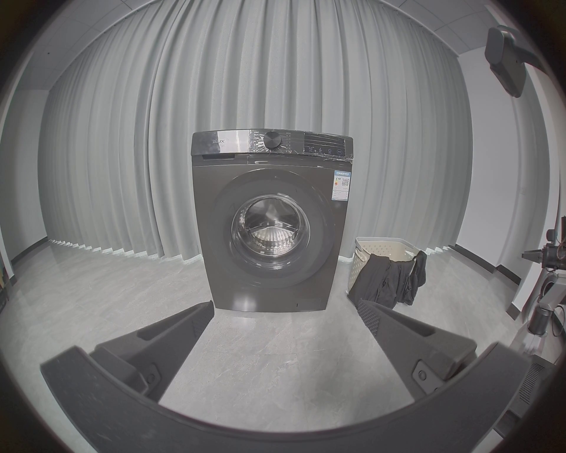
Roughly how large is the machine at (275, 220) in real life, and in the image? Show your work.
True span ≈ 58.9 cm
Edge pixels: (196, 219), (344, 222)
Apparent span = √((344 - 196)² + (222 - 219)²) = 148 px
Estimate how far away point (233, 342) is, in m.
0.571
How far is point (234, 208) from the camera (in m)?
0.542
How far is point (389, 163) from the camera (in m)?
1.096
